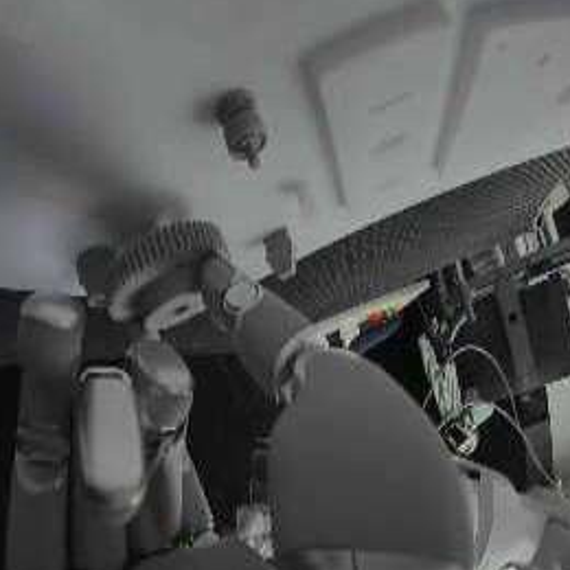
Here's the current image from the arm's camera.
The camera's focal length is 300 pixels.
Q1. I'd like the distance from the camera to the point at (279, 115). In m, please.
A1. The point at (279, 115) sits 0.111 m from the camera.

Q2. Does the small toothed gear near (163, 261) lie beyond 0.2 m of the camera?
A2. No.

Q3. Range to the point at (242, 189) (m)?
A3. The camera is separated from the point at (242, 189) by 0.145 m.

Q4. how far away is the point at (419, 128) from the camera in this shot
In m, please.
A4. The point at (419, 128) sits 0.140 m from the camera.

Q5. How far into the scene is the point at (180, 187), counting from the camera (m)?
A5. The point at (180, 187) lies at roughly 0.123 m from the camera.

